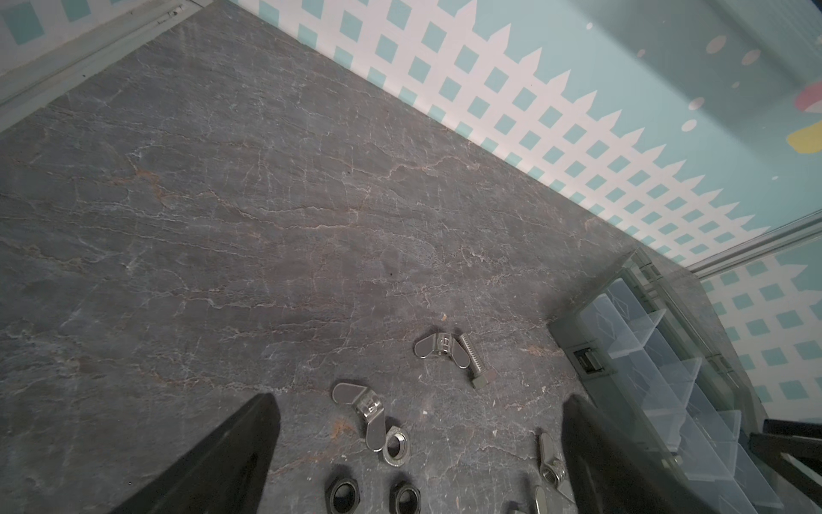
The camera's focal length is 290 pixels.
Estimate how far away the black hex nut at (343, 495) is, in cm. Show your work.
Actual size ~ 2.3 cm
Opposite edges: (325, 495), (359, 495)
Size in pixels = 359 - 325 = 34 px
Distance = focal length * actual size / size in pixels = 290 * 2.3 / 34 = 19.6 cm
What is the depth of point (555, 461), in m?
0.28
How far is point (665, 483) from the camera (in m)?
0.06
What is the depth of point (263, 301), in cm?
24.1
